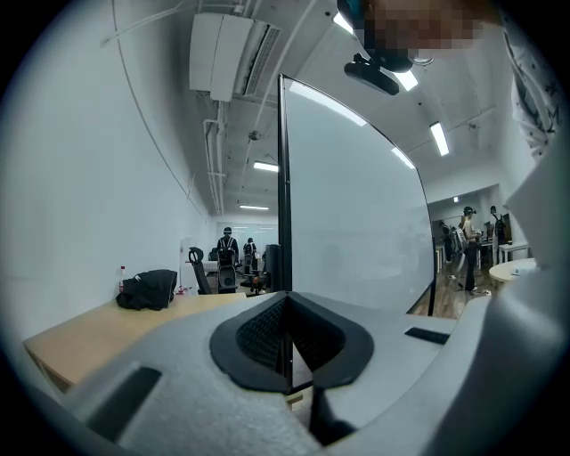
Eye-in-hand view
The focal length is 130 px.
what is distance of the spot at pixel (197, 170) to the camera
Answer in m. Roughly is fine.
2.66 m
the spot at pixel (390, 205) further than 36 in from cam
Nope
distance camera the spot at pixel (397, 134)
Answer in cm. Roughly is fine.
203 cm
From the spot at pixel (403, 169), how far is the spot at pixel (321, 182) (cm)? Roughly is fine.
68 cm
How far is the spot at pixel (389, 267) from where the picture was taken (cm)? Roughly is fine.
34 cm
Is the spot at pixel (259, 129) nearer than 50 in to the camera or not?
Nope
